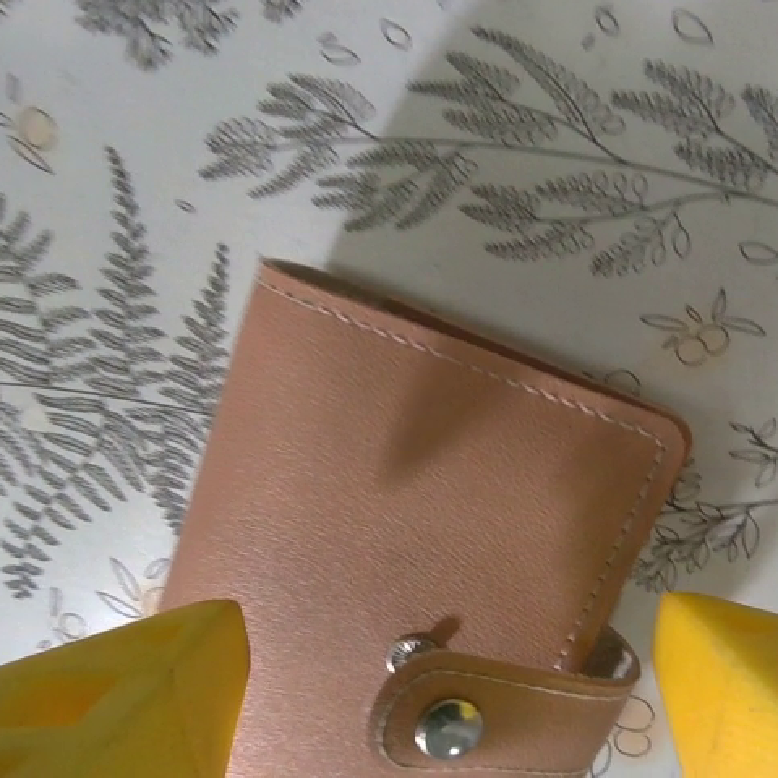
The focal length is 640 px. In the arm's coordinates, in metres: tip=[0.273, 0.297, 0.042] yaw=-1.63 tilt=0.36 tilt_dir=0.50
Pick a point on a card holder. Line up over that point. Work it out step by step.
Card holder: pixel (425, 488)
Going straight down, the gripper lands at: (460, 607)
Offset right in the image: about -0.005 m
Offset up in the image: about 0.020 m
Image right, in the arm's axes = (cos(yaw), sin(yaw)) = (cos(-1.63), sin(-1.63)) = (-0.059, -0.998)
Image up, in the arm's axes = (-sin(yaw), cos(yaw)) = (0.998, -0.059)
Move = offset right * image right + offset up * image up = -0.005 * (-0.059, -0.998) + 0.020 * (0.998, -0.059) = (0.020, 0.004) m
Target = tip + move = (0.273, 0.297) + (0.020, 0.004) = (0.293, 0.301) m
Length of the move = sqrt(0.020^2 + 0.004^2) = 0.02040 m
Lined up before moving (within 0.02 m)? 0.02040 >= 0.02, so no
